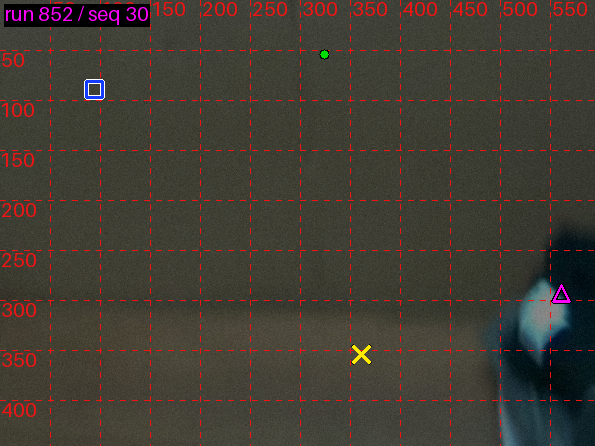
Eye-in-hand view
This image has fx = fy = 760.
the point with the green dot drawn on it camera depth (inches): 22.6
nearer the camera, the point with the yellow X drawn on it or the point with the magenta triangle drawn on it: point with the magenta triangle drawn on it
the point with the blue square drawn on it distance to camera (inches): 24.1
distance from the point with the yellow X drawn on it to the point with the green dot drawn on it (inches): 9.9
